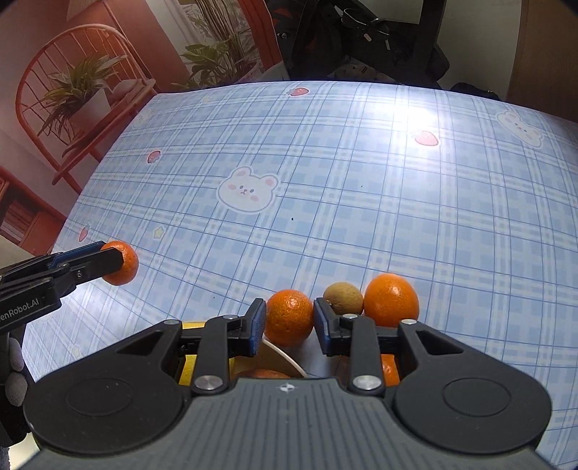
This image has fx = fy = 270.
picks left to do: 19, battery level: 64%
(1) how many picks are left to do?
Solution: 19 picks
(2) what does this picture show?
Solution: a black robot gripper is reaching toward some round orange fruit on a table with a grid-patterned cloth, while another robot arm holds an orange fruit at the left.
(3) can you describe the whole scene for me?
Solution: a black gripper hovers at the bottom of the view with an orange fruit between its fingers, next to a small brown round fruit and more orange fruit. the table has a white and blue grid cloth with little cartoon bear faces and pink shapes on it, and a second arm at the left is holding another orange fruit. behind the table there's a potted plant on a reddish chair and some black objects.
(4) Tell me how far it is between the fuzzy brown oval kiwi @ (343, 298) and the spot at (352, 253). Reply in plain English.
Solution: I get 4.7 centimeters.
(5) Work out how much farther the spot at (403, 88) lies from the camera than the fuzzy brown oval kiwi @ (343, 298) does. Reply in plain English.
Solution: Close to 11.2 centimeters.
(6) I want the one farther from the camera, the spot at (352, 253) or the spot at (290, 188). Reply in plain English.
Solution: The spot at (290, 188) is the more distant one.
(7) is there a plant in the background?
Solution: yes, there's a potted plant on a chair at the upper left.
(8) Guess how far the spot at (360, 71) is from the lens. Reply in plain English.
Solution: That's 97.7 centimeters.
